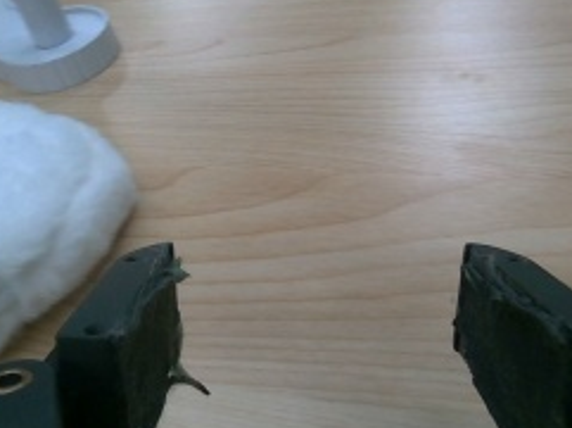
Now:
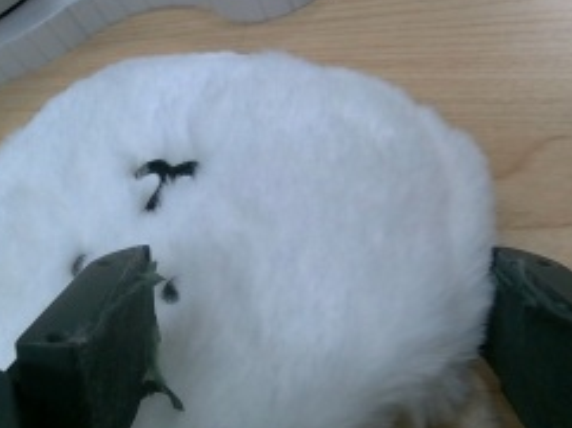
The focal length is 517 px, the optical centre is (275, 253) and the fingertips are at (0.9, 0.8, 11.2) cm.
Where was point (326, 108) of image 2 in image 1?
[26, 128]
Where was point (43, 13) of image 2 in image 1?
out of view
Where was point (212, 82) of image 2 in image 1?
out of view
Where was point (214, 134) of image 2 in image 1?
out of view
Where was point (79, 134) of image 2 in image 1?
out of view
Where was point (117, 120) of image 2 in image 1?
out of view
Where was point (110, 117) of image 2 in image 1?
out of view
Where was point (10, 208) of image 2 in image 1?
out of view
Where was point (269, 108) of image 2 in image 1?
out of view
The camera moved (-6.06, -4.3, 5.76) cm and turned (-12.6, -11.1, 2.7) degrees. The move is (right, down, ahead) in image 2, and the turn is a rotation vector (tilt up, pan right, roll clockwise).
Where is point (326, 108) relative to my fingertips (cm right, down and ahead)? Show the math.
Same point in image 1: (26, 128)
Lens distortion: small
With the camera's turn undone = (26, 128) rotated by (12.6, 11.1, -2.7) degrees = (119, 23)
Shift in x = 119 - 326 = -207 px
Pixels from centre = 119 - 275 = -156 px
Depth = (focal length · move right - pixels from centre · move ahead) / shift = (517 · (-6.06) - (-156) · 5.76) / (-207) = (-3133.02 - (-898.56)) / (-207) = -2234.46 / (-207) = 10.8 cm
Right of the camera = (x - centre x) · depth / focal length = (326 - 275) · 10.8 / 517 = 1.1 cm
Down from the camera = (y - centre y) · depth / focal length = (108 - 253) · 10.8 / 517 = -3.0 cm
From the fingertips = (right, down, depth) - fingertips = (1.1, -3.0, 10.8) - (0.9, 0.8, 11.2) = (0.2, -3.8, -0.4) cm
Would the fingertips close on that exact spot? no
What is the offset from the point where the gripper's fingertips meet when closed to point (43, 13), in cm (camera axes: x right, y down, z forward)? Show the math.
Same point in image 1: out of view, so can't triangulate
Depth ≈ 20.9 cm
Right of the camera ≈ -9.5 cm
Down from the camera ≈ -9.8 cm
From the fingertips = (right, down, depth) - fingertips = (-9.5, -9.8, 20.9) - (0.9, 0.8, 11.2) = (-10.4, -10.6, 9.7) cm
Would the fingertips close on that exact spot? no
